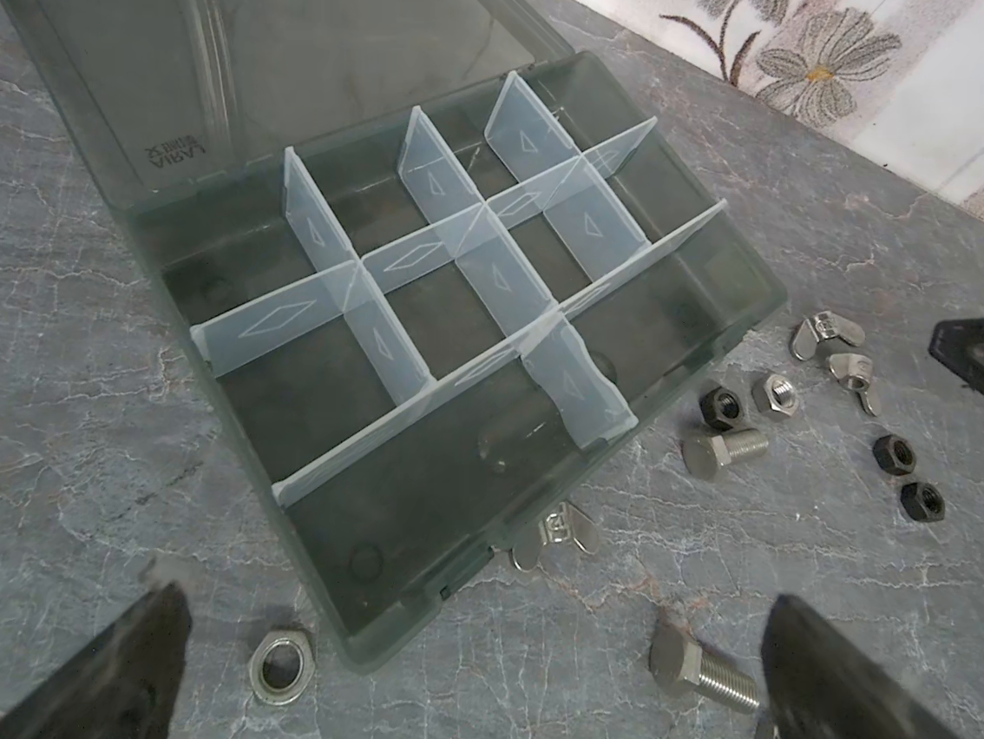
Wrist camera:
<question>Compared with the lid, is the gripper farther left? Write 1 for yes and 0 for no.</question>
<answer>0</answer>
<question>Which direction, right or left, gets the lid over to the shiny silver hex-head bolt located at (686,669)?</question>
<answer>right</answer>
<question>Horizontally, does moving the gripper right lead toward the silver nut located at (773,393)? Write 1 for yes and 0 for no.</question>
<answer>1</answer>
